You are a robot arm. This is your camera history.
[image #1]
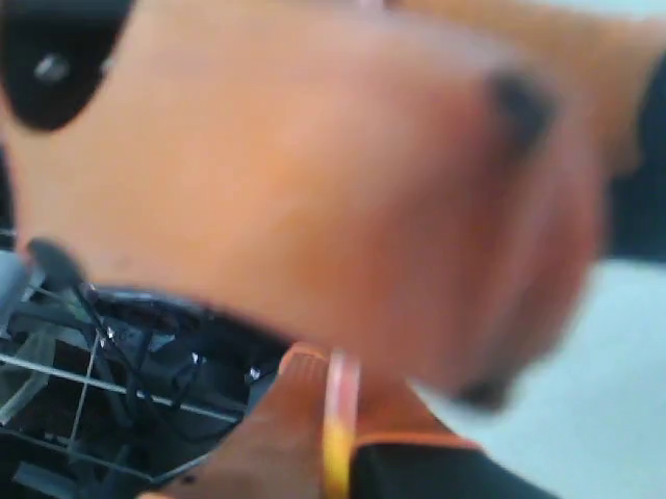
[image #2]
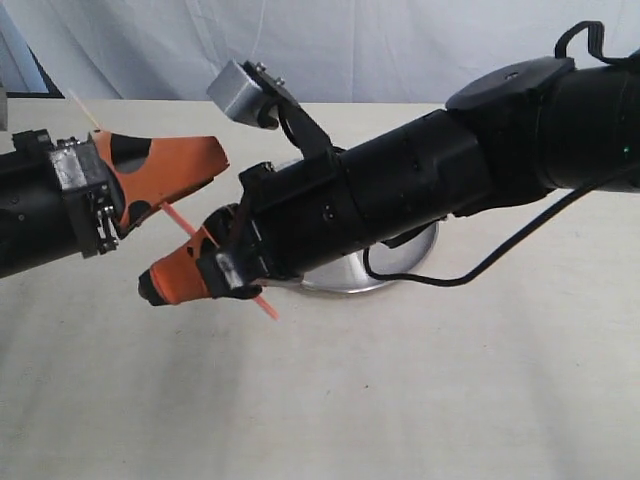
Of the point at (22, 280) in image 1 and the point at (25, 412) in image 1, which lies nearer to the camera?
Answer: The point at (22, 280) in image 1.
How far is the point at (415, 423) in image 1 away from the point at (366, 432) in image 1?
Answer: Roughly 0.8 centimeters.
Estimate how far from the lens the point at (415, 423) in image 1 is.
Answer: Roughly 7.8 centimeters.
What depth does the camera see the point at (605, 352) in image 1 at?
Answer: Roughly 30.0 centimeters.
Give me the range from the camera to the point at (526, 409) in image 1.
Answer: Roughly 31.2 centimeters.
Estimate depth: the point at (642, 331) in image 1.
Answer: Roughly 29.3 centimeters.
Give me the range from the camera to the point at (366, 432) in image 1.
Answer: Roughly 7.5 centimeters.
